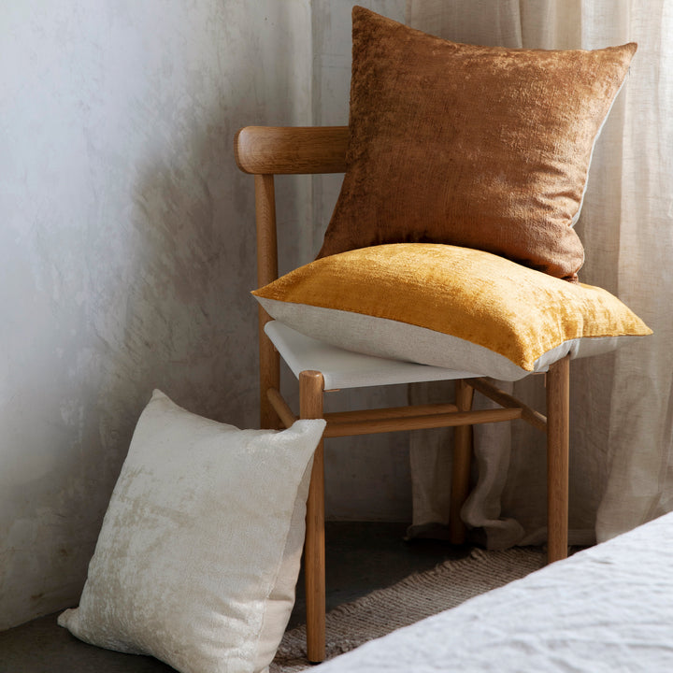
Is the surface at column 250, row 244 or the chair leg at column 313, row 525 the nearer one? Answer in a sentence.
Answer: The chair leg at column 313, row 525 is closest.
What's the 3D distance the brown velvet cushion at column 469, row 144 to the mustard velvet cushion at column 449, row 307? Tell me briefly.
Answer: ~0.37 metres
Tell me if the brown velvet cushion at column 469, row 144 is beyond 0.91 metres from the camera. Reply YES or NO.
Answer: YES.
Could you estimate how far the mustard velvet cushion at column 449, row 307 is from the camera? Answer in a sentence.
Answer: The mustard velvet cushion at column 449, row 307 sits about 1.69 metres away.
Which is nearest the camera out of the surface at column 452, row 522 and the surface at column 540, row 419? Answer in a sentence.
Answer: Pretty sure it's the surface at column 540, row 419.
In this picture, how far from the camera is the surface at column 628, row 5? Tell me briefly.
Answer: Roughly 2.08 metres from the viewpoint.
